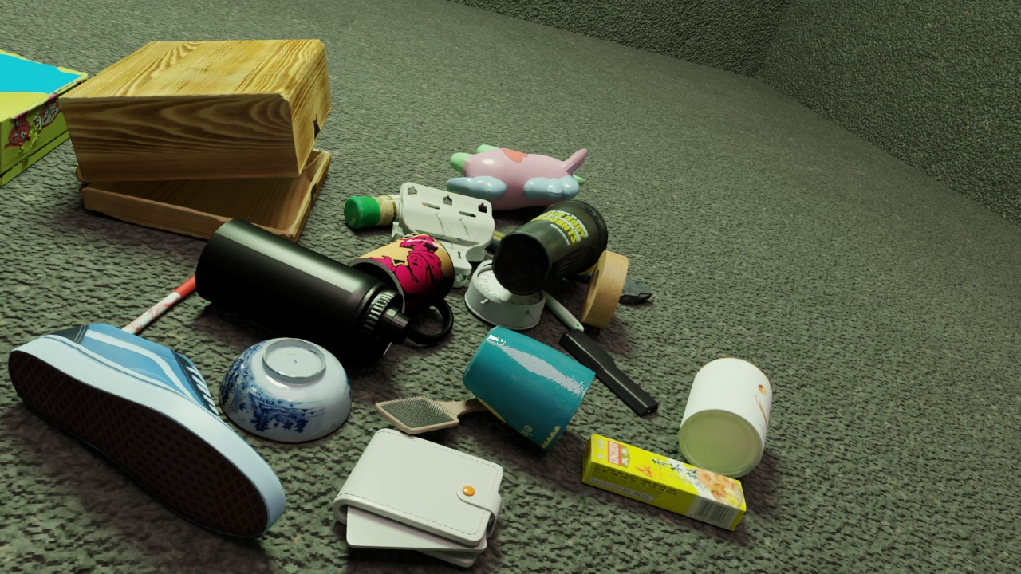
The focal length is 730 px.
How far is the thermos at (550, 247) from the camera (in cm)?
88.8
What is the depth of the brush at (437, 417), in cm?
66.0
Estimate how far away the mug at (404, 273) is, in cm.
78.0
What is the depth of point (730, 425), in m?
0.70
